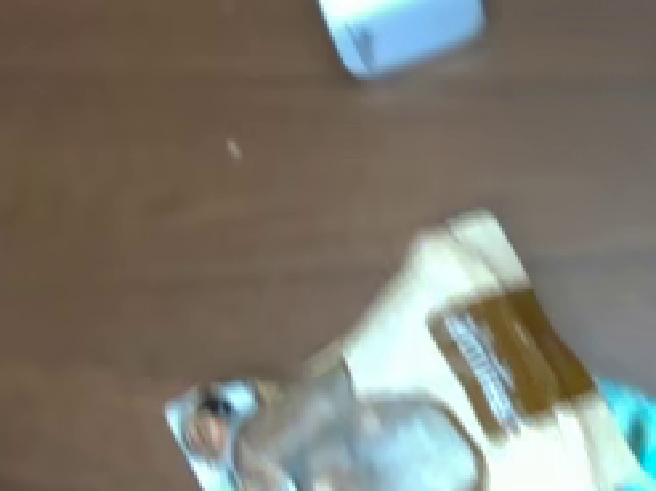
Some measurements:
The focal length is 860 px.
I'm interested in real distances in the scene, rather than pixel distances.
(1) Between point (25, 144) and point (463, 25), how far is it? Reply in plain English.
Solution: It comes to 30.9 cm.
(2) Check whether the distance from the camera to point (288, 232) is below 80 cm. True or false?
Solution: True
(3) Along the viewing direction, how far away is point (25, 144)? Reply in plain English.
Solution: I'd estimate 60.6 cm.
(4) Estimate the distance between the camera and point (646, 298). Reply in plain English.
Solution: 46.0 cm or so.
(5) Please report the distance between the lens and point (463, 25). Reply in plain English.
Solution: Close to 52.4 cm.
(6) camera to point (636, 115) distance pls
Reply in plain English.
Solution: The depth is 49.7 cm.
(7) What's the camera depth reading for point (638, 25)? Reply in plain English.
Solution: Its depth is about 51.6 cm.
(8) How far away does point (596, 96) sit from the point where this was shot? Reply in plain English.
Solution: I'd estimate 50.8 cm.
